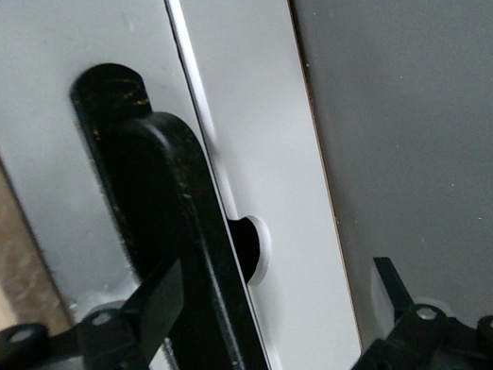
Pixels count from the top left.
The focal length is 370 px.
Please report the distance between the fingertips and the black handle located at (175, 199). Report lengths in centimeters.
roughly 6.5 cm
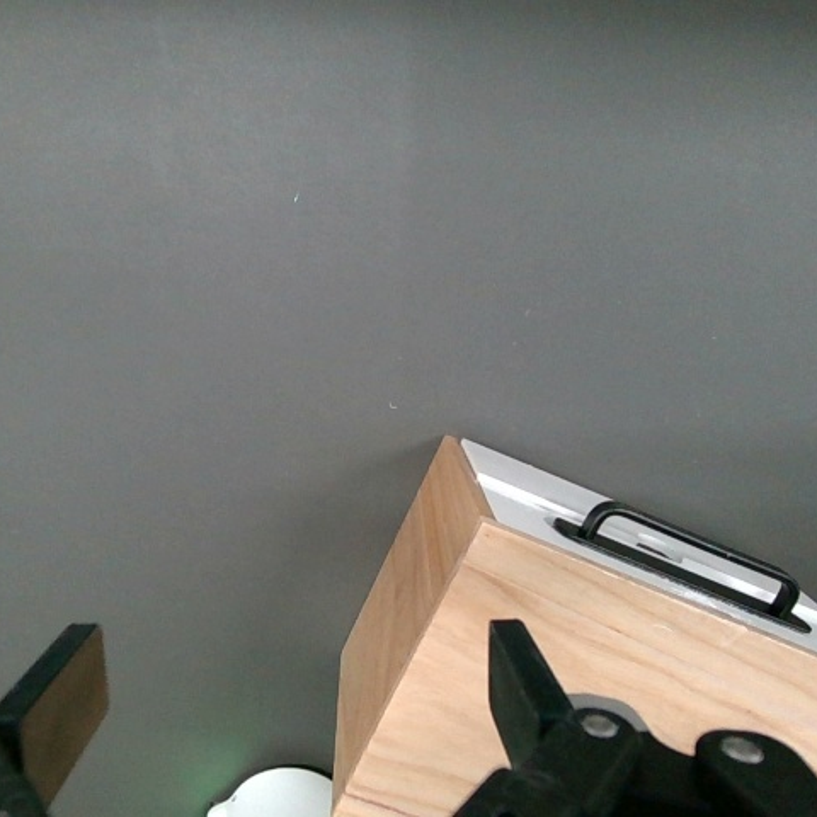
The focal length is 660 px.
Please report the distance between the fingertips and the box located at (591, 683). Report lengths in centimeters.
roughly 34.6 cm
